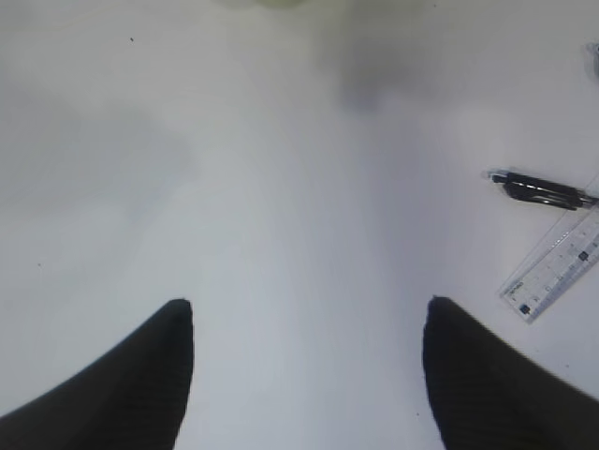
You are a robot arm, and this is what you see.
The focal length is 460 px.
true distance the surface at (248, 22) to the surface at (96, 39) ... 3.8 inches
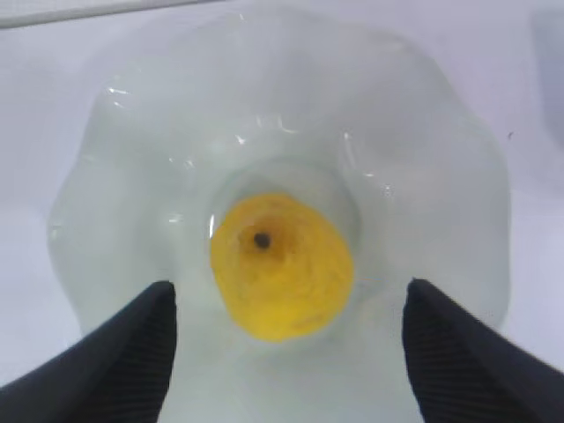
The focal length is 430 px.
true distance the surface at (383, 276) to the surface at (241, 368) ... 3.9 inches
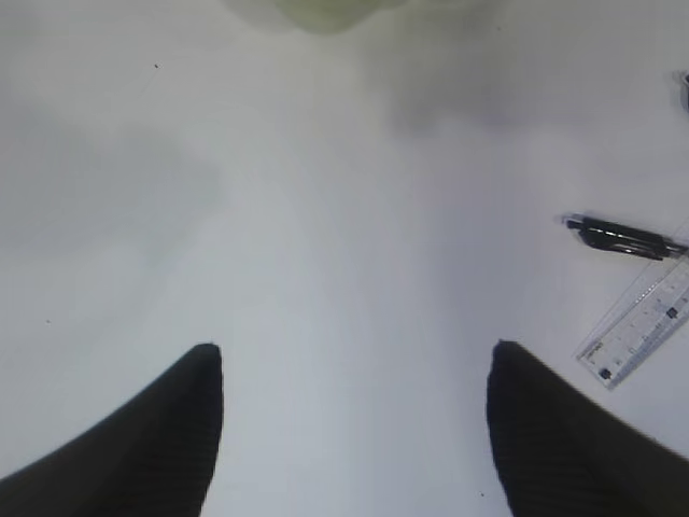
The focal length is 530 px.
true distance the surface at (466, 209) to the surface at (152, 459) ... 9.7 inches
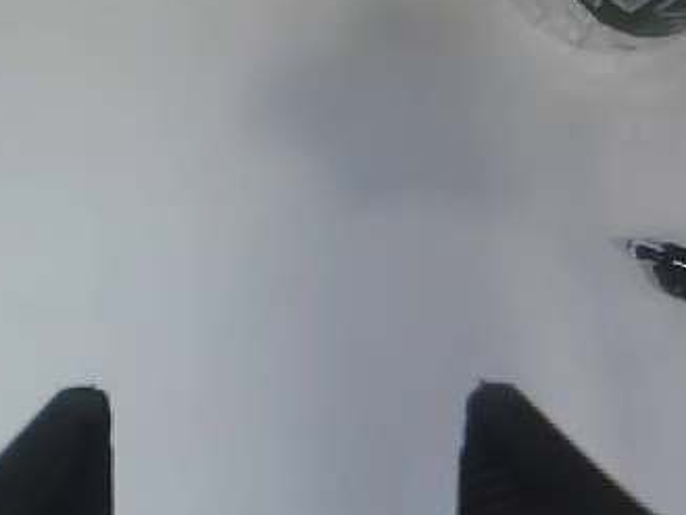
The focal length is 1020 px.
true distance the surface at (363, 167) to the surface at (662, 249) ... 4.0 inches
